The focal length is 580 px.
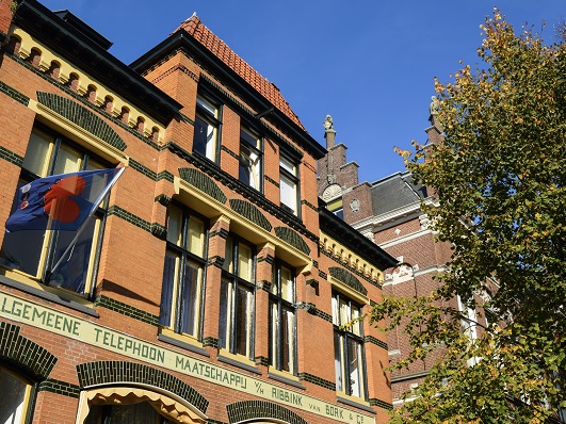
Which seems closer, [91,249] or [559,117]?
[91,249]

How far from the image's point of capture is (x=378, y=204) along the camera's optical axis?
29507mm

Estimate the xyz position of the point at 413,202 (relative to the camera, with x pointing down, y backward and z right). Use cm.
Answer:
(-42, -2691, 604)

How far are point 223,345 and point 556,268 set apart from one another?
7840 mm

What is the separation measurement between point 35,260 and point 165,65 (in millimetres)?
6533

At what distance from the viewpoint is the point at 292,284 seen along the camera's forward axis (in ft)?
51.3

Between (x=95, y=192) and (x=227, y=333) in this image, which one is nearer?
(x=95, y=192)

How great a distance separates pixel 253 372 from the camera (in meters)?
12.7

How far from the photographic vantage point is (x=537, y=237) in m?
13.0

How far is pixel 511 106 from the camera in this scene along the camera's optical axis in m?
14.8

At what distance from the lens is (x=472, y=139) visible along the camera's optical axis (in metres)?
15.5

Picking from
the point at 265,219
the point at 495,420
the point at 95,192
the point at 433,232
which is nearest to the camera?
the point at 95,192

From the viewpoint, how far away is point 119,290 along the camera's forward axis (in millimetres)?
10464

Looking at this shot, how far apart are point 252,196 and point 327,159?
1879 cm

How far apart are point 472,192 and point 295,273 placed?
16.8ft

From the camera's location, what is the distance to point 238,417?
11757 millimetres

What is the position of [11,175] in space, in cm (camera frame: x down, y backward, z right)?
(-60, -938, -444)

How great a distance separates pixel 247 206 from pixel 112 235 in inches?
168

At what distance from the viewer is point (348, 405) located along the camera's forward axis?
15.5m

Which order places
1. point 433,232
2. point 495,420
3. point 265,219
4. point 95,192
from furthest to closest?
point 433,232
point 265,219
point 495,420
point 95,192

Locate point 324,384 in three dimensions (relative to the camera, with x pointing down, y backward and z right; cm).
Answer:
(441, -1493, 106)

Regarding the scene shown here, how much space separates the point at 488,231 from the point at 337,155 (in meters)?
18.1
